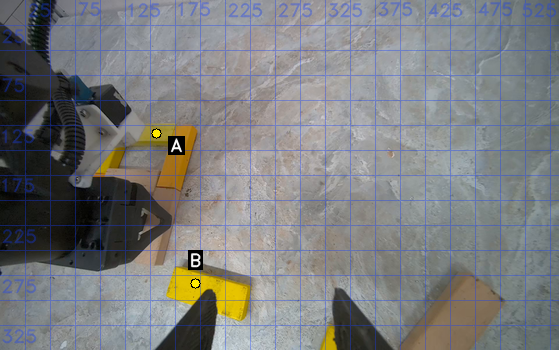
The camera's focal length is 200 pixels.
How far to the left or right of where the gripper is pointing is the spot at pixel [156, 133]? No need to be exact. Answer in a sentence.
In the left-right direction, the spot at pixel [156, 133] is displaced from the claw by 7 inches left.
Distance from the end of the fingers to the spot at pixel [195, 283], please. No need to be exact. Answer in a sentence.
The spot at pixel [195, 283] is located 6 inches from the end effector's fingertips.
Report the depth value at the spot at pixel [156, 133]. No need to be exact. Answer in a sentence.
The camera's distance to the spot at pixel [156, 133] comes out to 12 inches.
